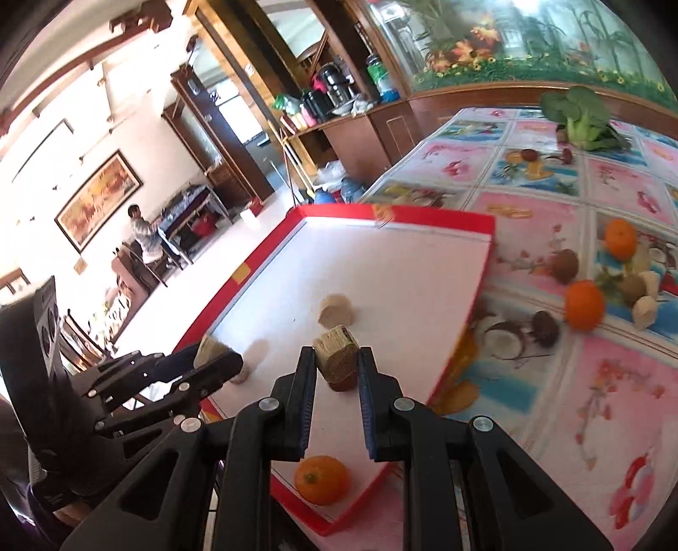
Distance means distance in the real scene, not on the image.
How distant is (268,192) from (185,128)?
230.6 cm

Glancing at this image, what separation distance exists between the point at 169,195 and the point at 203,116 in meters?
1.842

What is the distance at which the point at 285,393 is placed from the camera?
0.086m

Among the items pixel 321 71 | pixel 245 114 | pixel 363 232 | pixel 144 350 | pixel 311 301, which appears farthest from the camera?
pixel 245 114

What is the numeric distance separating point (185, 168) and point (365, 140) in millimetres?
4186

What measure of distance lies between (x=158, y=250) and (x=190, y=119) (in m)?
2.378

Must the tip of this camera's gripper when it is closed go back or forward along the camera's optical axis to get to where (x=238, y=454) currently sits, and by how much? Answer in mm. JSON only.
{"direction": "back", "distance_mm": 74}

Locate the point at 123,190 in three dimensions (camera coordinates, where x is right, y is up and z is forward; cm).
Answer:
(-374.4, 169.8, 323.0)

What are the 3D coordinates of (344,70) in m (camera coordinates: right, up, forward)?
(0.055, 1.459, 1.315)

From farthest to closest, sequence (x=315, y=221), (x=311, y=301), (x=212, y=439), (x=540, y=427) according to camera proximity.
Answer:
(x=315, y=221) → (x=311, y=301) → (x=540, y=427) → (x=212, y=439)

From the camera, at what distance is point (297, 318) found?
241mm

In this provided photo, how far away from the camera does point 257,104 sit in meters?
1.743

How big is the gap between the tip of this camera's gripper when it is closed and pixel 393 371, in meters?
0.057

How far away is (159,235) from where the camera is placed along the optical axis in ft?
9.938

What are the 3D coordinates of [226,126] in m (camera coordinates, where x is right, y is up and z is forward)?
(-1.521, 2.214, 2.881)

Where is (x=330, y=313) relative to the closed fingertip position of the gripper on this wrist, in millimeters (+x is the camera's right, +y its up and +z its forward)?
(-5, 16, 65)

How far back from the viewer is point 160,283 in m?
3.394

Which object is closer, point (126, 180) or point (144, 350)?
point (144, 350)

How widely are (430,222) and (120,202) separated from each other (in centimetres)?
510.9

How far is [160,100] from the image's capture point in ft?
9.229

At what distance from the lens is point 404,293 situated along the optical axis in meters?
0.209

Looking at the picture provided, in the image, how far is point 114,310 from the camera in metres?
3.018

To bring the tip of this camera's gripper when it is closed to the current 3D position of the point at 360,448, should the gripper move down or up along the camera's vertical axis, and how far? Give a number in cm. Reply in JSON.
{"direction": "down", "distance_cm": 6.4}

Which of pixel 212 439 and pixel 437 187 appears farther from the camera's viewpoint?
pixel 437 187

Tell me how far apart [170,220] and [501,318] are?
379.9cm

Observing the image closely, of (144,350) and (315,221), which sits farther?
(144,350)

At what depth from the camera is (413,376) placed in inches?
6.24
